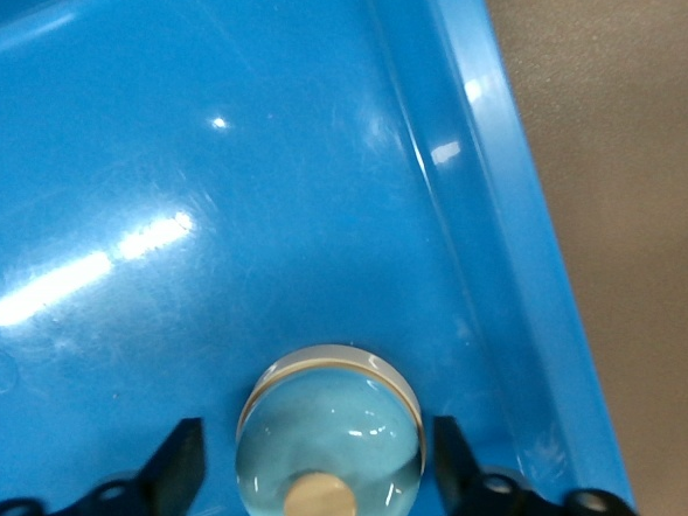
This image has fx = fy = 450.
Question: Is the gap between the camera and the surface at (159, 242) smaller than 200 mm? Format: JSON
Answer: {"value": true}

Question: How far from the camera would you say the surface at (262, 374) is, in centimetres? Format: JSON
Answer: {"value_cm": 16.0}

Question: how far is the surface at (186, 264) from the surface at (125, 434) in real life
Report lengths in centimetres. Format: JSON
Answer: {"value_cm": 7.0}

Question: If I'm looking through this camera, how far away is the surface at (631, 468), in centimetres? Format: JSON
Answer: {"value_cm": 16.1}

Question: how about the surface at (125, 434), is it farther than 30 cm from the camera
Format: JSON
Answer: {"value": false}

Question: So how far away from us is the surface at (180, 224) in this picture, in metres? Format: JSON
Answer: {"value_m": 0.156}

